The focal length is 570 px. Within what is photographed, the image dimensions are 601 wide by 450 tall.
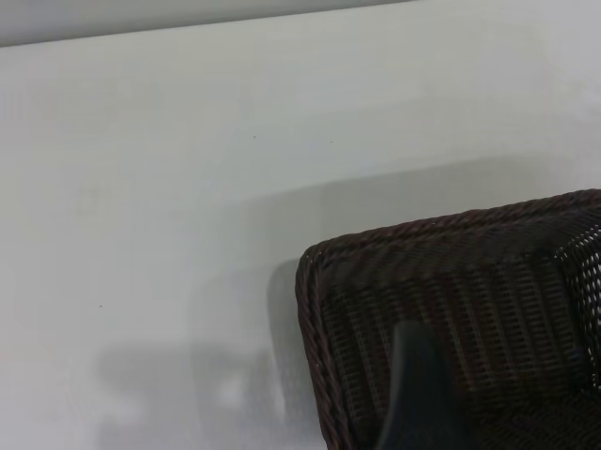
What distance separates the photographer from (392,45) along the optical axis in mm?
581

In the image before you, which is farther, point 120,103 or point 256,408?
point 120,103

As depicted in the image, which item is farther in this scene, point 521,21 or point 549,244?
point 521,21

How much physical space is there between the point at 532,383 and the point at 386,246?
0.197 metres

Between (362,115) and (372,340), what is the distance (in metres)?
0.217

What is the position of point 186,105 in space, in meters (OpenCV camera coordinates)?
(-0.110, -0.116, 0.525)

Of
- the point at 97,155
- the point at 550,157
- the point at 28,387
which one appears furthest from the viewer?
the point at 550,157

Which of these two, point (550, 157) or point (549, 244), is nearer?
point (549, 244)

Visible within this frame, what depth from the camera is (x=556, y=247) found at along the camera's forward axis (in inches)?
20.14

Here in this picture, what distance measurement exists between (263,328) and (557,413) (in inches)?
9.68

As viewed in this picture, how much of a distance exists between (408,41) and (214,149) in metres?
0.230

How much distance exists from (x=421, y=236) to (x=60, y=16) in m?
0.369

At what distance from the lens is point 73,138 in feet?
1.636

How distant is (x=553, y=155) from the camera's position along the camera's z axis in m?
0.580

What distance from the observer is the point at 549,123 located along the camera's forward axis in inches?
23.20

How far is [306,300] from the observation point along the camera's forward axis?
1.322ft

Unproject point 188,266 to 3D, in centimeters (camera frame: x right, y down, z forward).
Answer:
(-10.1, 3.0, 48.8)

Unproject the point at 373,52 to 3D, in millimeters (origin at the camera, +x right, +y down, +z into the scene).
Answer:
(66, -180, 575)

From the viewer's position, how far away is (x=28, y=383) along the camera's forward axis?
0.442 meters

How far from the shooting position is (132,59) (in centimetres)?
52.7

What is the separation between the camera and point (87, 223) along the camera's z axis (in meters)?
0.482

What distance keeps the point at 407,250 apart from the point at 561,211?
0.113 m

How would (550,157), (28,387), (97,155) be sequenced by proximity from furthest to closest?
1. (550,157)
2. (97,155)
3. (28,387)
